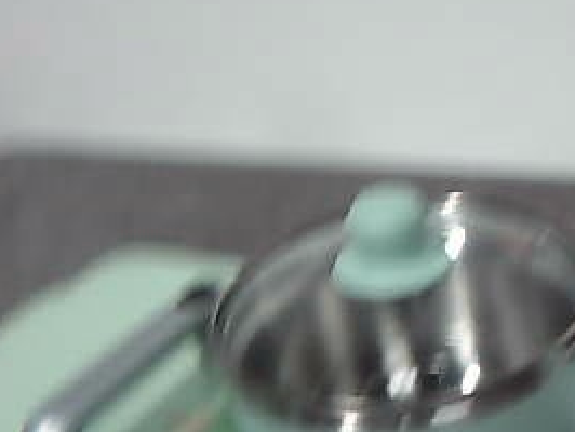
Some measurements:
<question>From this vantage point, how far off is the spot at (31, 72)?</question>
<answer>~1.110 metres</answer>
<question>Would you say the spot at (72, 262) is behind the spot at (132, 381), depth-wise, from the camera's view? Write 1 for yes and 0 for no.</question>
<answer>1</answer>
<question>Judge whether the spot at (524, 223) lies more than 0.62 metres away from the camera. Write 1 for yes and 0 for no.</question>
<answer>0</answer>
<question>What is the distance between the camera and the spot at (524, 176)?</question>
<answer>~0.805 metres</answer>
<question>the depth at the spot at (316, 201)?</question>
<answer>~0.842 metres</answer>
